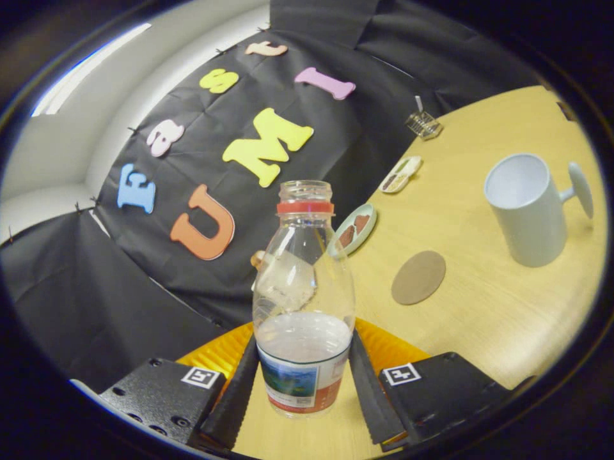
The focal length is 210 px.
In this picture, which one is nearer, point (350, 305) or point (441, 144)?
point (350, 305)

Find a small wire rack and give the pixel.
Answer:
[421,124]

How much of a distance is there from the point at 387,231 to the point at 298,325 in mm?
444

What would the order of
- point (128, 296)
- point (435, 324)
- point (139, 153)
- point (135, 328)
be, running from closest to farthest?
point (435, 324) → point (135, 328) → point (128, 296) → point (139, 153)

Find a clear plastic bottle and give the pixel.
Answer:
[302,300]

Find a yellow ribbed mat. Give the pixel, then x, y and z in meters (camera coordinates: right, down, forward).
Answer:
(391, 348), at (0.046, 0.072, 0.088)

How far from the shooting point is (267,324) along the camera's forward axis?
94 mm

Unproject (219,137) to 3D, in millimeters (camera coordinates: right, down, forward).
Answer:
(-403, -502, 825)

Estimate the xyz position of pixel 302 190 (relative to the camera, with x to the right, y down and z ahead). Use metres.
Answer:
(-0.002, -0.023, 0.103)

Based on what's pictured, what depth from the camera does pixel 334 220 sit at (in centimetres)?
82.3

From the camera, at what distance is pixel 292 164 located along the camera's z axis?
0.82 meters

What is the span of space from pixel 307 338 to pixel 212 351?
5.3 centimetres

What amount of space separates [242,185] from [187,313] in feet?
2.34

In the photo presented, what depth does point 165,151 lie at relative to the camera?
834mm

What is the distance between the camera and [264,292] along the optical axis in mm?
98

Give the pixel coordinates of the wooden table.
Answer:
(494, 319)

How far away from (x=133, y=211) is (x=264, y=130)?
85.7cm

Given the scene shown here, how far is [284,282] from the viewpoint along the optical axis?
3.73 inches

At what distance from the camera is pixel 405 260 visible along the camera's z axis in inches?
13.43

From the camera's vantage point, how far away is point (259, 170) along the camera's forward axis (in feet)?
2.71

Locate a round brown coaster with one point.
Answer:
(418,276)

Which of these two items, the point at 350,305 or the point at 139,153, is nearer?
the point at 350,305

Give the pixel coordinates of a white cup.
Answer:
(529, 207)
